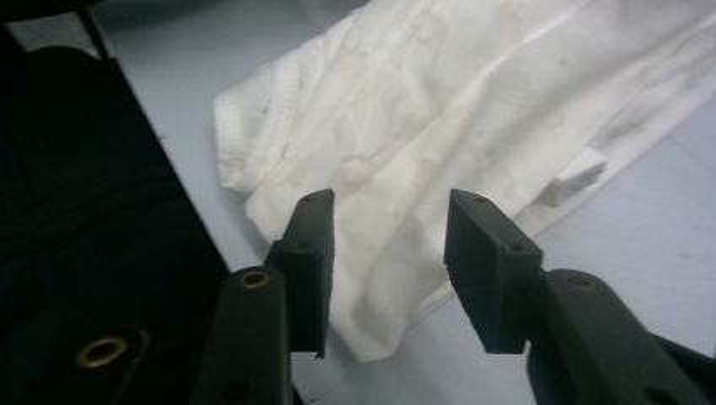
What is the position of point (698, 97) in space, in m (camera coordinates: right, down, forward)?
(0.162, -0.050, 0.174)

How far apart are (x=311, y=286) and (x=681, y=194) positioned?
0.571ft

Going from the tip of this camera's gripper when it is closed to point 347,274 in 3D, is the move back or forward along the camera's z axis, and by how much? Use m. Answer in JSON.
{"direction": "forward", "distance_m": 0.023}

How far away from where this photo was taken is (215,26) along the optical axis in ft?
0.711

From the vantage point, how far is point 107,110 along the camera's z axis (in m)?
0.232

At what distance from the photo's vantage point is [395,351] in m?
0.148

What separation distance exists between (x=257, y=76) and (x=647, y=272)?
0.181m

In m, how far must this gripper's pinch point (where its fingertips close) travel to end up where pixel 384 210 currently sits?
0.030

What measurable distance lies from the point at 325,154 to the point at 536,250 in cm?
8.9

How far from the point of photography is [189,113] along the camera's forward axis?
197mm

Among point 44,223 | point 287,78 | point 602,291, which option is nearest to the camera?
point 602,291

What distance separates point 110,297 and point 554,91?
0.230 metres

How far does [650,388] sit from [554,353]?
1.5 cm

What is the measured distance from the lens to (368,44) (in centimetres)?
15.1

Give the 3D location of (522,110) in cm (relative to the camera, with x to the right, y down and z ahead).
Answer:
(6.1, -3.3, 13.4)

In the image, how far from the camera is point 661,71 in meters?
0.176

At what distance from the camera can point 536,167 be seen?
0.472ft

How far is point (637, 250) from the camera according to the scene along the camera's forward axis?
0.153 metres

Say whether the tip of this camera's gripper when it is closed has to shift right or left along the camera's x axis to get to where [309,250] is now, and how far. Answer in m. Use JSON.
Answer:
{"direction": "left", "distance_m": 0.018}

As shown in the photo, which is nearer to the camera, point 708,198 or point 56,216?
point 708,198

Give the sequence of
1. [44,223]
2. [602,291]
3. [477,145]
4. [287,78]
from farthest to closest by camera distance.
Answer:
[44,223] → [287,78] → [477,145] → [602,291]

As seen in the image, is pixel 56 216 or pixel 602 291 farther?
pixel 56 216

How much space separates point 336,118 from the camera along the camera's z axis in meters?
0.145

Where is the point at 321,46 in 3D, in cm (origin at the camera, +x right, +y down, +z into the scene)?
(-1.6, -6.9, 16.3)

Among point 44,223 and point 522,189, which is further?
point 44,223

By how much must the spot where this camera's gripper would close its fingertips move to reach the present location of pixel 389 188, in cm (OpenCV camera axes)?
(0.4, -1.2, 3.0)

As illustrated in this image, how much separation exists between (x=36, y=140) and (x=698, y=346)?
1.142 ft
